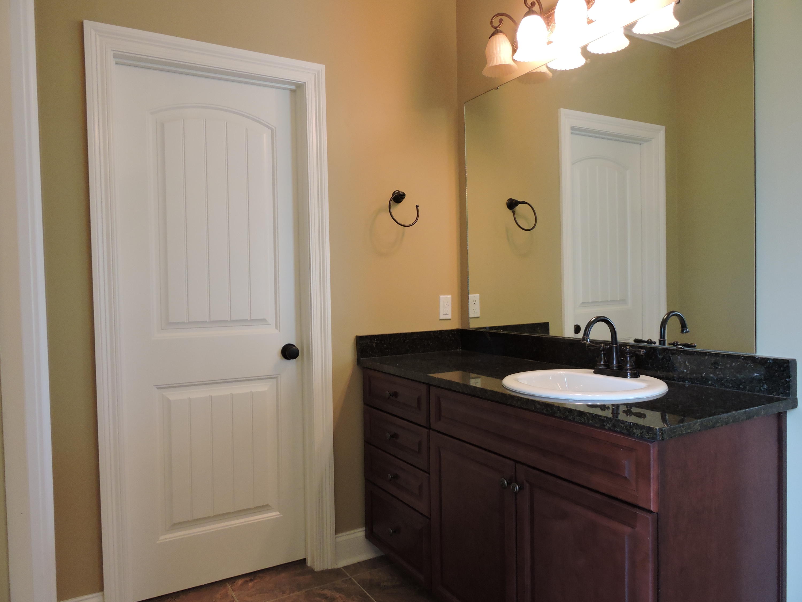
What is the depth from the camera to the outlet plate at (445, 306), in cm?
267.5
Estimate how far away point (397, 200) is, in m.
2.441
